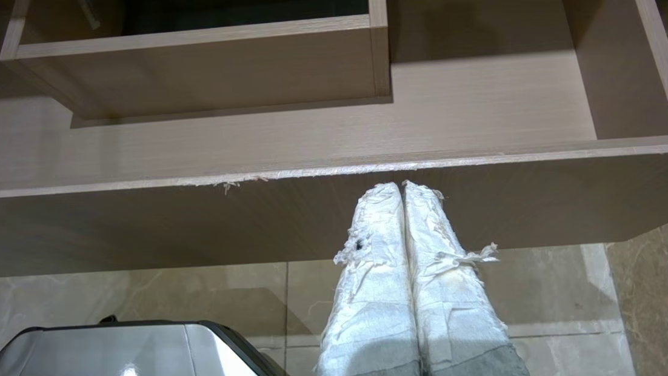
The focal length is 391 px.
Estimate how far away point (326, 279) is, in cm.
64.9
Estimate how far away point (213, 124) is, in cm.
48.8
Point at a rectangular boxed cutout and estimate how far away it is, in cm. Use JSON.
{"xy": [220, 66], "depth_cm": 42.6}
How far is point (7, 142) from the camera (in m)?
0.502
